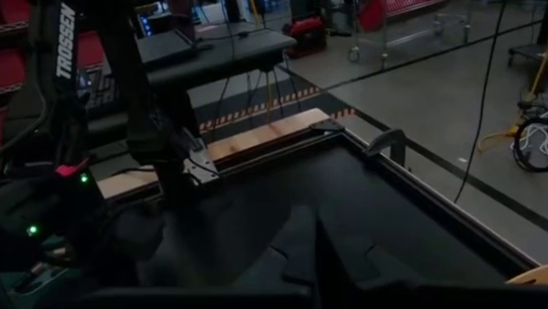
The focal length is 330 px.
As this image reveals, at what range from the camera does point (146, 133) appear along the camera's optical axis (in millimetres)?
534

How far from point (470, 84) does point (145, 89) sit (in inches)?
112.45

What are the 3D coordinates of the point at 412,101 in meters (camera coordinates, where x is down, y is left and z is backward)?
(-0.422, -1.102, -2.583)

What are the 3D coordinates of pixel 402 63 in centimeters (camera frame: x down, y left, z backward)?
(-89.8, -127.9, -324.1)

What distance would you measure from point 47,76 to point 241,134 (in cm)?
50.3

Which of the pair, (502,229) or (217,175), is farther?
(502,229)

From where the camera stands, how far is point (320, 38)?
385.3cm

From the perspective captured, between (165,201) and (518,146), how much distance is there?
194.5 centimetres

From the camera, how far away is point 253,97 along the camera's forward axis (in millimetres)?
3005

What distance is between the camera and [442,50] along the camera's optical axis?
11.129ft

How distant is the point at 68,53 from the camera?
1.217ft

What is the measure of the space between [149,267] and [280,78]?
3.103 meters

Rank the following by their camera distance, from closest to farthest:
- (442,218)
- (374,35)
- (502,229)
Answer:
(442,218) < (502,229) < (374,35)

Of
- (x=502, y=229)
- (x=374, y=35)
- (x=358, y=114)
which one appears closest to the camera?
(x=502, y=229)

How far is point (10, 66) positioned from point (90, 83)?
1.505m

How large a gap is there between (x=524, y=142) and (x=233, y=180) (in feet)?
6.350

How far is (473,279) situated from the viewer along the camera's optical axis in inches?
15.98

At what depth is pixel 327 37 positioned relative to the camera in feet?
14.118

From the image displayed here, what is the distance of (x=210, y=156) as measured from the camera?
74.0cm

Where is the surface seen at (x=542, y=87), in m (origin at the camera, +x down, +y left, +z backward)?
(-0.494, -1.970, -2.361)

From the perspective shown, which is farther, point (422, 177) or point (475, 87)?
point (475, 87)

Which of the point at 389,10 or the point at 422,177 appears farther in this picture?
the point at 389,10

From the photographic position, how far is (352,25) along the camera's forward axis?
4.011 meters
